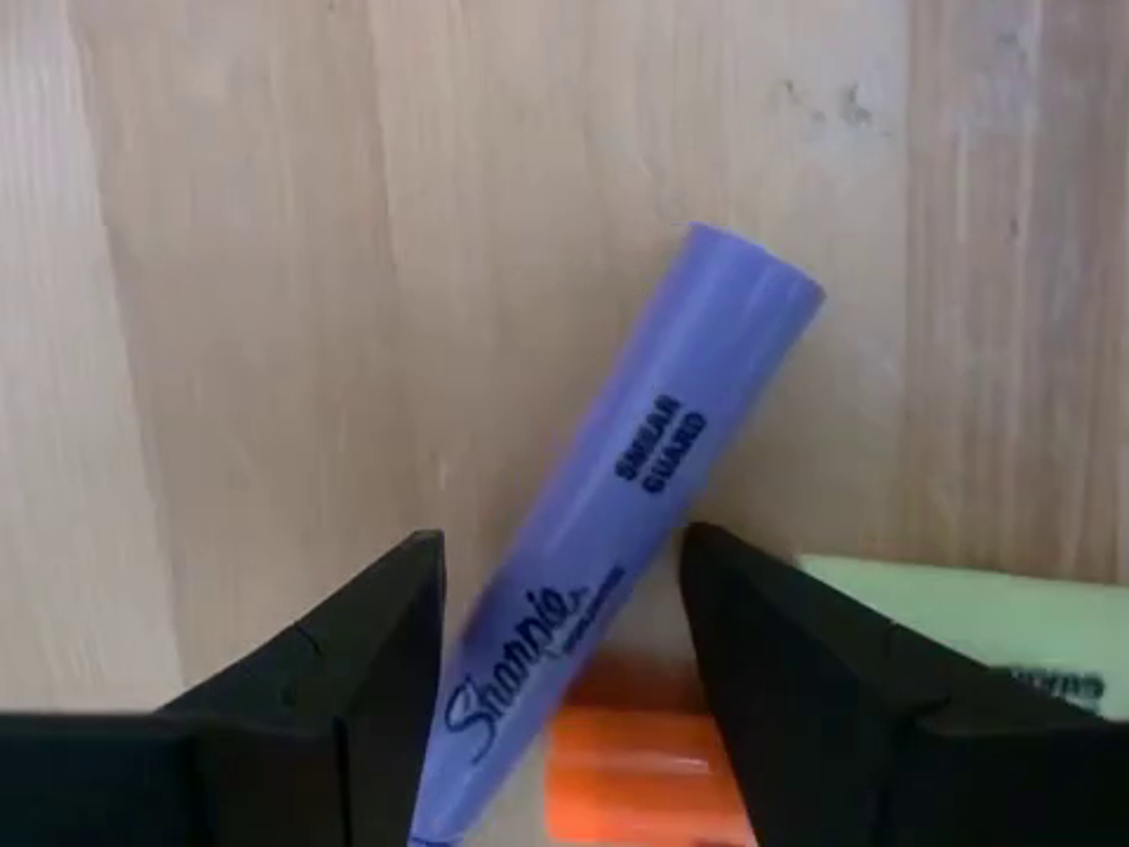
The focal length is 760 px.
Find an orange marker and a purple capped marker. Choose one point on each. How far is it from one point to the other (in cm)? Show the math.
Orange marker: pixel (636, 758), depth ~ 10.3 cm
Purple capped marker: pixel (612, 554), depth ~ 9.5 cm
Offset across the image ~ 3.0 cm
Depth offset = 10.3 - 9.5 = 0.8 cm
Straight-line distance = sqrt(offset across the image**2 + depth offset**2) = sqrt(3.0**2 + 0.8**2) = 3.1 cm
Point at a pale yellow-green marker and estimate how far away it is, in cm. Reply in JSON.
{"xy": [1014, 641], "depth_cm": 9.0}
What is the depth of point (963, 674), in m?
0.064
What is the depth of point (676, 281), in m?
0.091
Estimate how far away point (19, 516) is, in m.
0.130
